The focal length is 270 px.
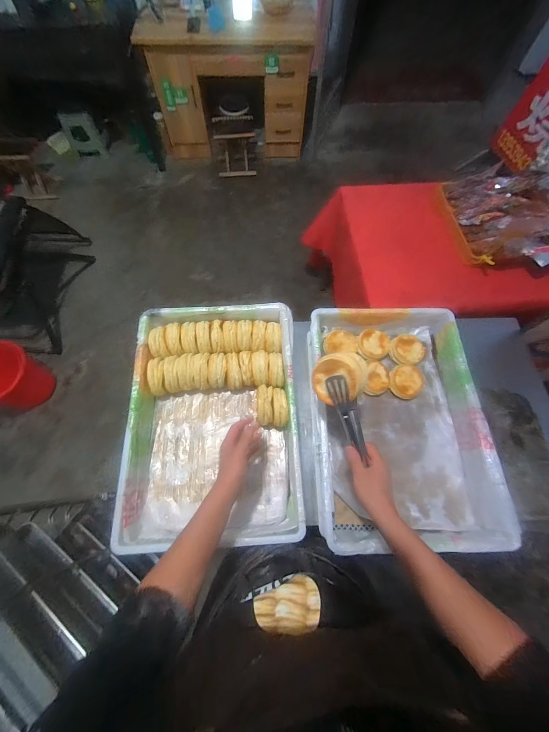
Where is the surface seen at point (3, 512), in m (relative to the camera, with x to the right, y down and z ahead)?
(-0.956, 0.518, 0.957)

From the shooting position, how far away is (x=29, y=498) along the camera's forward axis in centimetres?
143.5

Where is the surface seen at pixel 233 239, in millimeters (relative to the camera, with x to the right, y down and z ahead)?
(-323, -983, 2114)

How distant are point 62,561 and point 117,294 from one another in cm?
167.3

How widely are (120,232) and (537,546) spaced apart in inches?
128.47

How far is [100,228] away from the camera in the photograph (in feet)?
6.507

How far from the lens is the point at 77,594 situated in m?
0.868

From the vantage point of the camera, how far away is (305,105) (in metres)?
2.146

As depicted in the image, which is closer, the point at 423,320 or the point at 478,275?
the point at 423,320

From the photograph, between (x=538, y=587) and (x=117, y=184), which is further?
(x=117, y=184)

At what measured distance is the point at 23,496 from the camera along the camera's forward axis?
4.742ft

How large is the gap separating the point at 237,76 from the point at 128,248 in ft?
4.830

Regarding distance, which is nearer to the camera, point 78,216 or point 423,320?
point 423,320

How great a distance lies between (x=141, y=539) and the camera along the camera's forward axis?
62.6 centimetres

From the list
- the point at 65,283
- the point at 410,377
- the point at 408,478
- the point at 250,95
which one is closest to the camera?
the point at 408,478

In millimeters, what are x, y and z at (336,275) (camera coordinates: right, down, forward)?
(319, -467, 1400)

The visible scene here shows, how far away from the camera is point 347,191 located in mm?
1227

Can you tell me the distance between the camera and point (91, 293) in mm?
1946

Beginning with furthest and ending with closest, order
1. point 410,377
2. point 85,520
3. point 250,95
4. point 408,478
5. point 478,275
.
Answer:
1. point 250,95
2. point 85,520
3. point 478,275
4. point 410,377
5. point 408,478

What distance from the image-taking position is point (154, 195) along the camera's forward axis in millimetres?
2081

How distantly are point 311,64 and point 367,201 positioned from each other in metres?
1.601

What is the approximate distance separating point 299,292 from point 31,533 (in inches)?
65.70

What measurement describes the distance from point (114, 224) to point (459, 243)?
7.270 ft
